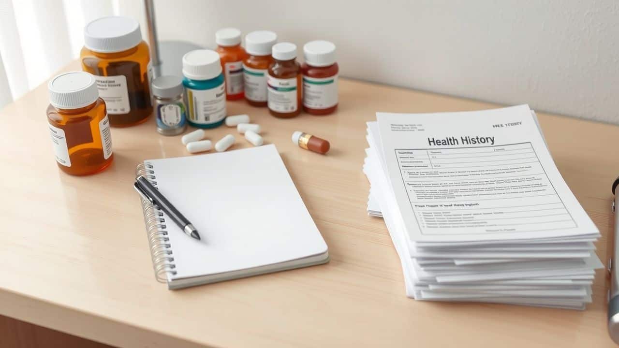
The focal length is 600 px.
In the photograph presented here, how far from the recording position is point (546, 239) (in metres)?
0.61

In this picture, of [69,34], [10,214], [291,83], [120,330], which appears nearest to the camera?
[120,330]

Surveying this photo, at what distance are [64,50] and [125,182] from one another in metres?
0.46

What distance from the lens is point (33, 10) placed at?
107cm

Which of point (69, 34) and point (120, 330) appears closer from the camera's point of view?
point (120, 330)

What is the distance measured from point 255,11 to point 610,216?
0.65m

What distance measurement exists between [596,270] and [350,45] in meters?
0.55

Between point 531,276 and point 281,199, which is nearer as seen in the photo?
point 531,276

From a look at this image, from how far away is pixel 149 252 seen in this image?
68cm

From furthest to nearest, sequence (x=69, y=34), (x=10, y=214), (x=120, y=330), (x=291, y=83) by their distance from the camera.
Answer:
(x=69, y=34) → (x=291, y=83) → (x=10, y=214) → (x=120, y=330)

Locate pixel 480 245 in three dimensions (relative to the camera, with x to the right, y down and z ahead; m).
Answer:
(0.17, 0.07, 0.61)

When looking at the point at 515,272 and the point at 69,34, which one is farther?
the point at 69,34

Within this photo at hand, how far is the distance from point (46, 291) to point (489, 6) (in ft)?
2.40

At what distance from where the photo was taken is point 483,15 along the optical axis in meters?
0.92

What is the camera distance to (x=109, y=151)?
0.81m

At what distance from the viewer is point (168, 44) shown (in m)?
1.08

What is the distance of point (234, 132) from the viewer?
0.92 metres

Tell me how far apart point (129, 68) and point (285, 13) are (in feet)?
0.97

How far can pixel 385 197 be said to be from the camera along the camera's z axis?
2.37 feet

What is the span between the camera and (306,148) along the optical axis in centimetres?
87

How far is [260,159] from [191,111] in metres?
0.15

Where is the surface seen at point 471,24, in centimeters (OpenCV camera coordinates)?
(26, -24, 94)

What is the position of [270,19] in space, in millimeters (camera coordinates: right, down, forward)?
(-68, -271, 1039)
